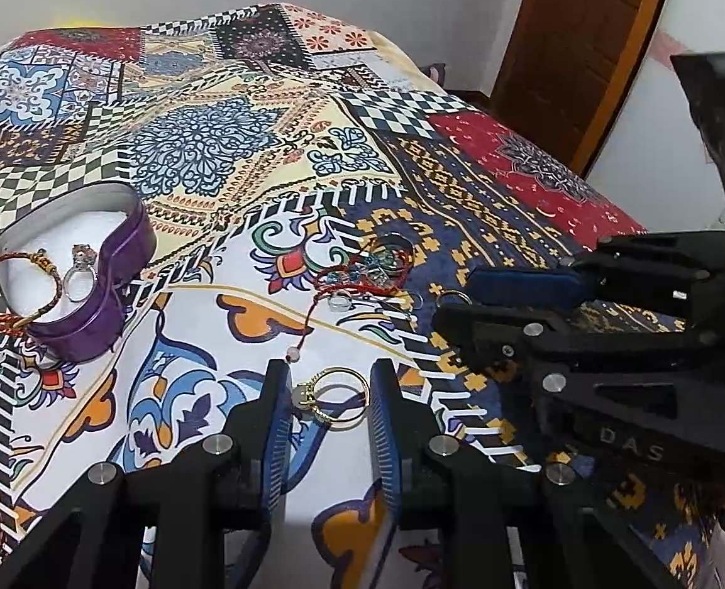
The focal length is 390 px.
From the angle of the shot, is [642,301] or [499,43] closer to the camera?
[642,301]

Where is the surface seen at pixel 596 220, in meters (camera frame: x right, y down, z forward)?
(0.188, -0.056, 0.264)

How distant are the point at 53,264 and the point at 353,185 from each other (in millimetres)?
175

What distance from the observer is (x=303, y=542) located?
0.302 feet

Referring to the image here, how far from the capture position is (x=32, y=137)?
28.4cm

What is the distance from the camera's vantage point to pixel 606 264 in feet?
0.452

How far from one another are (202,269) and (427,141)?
215 mm

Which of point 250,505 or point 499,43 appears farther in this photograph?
point 499,43

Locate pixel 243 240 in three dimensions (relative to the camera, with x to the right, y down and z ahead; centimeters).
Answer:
(-5.7, -2.6, 17.7)

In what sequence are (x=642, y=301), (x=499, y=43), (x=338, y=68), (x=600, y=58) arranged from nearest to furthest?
(x=642, y=301) < (x=338, y=68) < (x=600, y=58) < (x=499, y=43)

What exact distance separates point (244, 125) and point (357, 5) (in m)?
1.487

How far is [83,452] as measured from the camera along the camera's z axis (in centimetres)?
12.2

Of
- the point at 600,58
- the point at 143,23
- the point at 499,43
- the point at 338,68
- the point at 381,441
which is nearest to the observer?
the point at 381,441

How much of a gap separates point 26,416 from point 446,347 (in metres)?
0.196

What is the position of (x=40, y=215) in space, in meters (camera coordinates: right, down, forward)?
(-0.191, -0.045, 0.168)

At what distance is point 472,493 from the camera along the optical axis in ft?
0.219

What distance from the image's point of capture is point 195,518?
0.187 ft

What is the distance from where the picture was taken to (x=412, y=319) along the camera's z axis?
0.160 meters

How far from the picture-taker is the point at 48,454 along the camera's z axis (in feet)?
0.379

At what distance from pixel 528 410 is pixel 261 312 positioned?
109mm

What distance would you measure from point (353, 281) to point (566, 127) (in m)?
1.882

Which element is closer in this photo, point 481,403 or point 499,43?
point 481,403

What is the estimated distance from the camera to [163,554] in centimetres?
4.8
